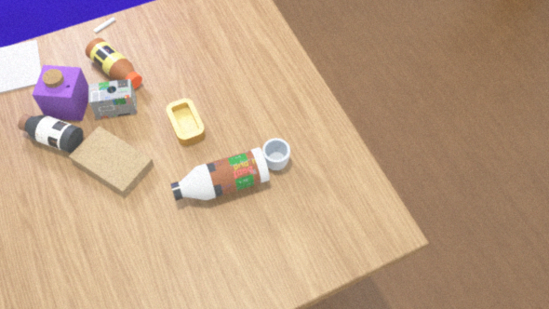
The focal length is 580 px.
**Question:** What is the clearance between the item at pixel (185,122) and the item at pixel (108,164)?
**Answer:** about 5.9 centimeters

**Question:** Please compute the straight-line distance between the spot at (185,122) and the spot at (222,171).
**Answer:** about 15.6 centimeters

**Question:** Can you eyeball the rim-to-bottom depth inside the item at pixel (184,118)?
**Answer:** about 1.6 centimeters

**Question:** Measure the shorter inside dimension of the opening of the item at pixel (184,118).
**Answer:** about 3.2 centimeters

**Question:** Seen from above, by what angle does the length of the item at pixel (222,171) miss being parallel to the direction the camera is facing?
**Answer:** about 70 degrees

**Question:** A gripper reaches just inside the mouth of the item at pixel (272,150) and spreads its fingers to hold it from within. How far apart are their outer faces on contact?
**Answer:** about 4.0 centimeters

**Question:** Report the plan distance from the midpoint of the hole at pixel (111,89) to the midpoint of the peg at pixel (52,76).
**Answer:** about 9.5 centimeters

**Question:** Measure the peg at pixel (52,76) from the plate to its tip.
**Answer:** about 1.2 centimeters

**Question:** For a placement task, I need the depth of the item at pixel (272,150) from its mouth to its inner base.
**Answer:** about 3.5 centimeters

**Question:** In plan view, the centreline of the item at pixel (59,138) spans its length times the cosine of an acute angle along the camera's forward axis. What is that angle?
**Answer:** about 69 degrees

